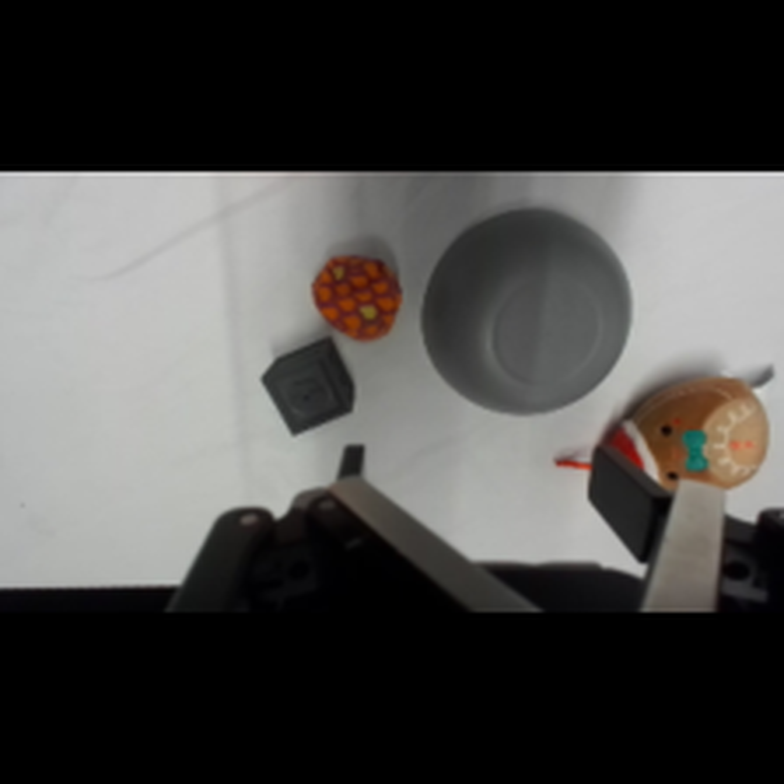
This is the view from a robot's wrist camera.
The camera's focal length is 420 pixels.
### Distance from the small dark grey cube near (309, 383) to the orange-red patterned ball near (358, 292)?
(1) 82 mm (2) 140 mm
(1) 82 mm

### From this vantage point, how far off is the small dark grey cube?
(1) 105 mm (2) 189 mm (3) 59 mm (4) 339 mm
(4) 339 mm

### 100 mm wide hole, the large matte grey dome-shaped bowl pass or not
(1) Yes (2) No
(2) No

### Does the orange-red patterned ball measure wider than 30 mm across?
(1) No (2) Yes
(2) Yes

